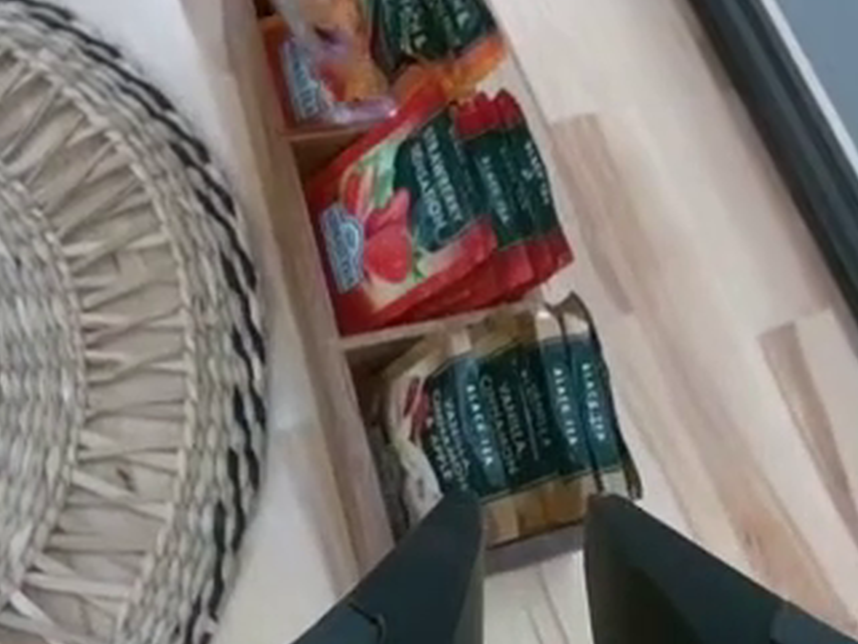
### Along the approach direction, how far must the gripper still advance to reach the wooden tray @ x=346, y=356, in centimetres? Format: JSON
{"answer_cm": 17.2}

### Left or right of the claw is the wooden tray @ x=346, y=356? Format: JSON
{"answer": "left"}

